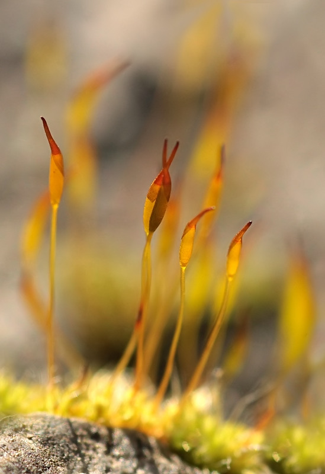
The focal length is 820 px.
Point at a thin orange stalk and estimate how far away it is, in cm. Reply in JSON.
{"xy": [52, 244], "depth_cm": 3.6}
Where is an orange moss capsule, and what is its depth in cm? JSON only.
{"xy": [158, 194], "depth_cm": 3.2}
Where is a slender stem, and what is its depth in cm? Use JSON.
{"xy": [51, 300], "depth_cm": 3.6}
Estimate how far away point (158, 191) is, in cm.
3.2
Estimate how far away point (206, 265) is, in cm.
4.5
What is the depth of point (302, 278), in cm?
4.2
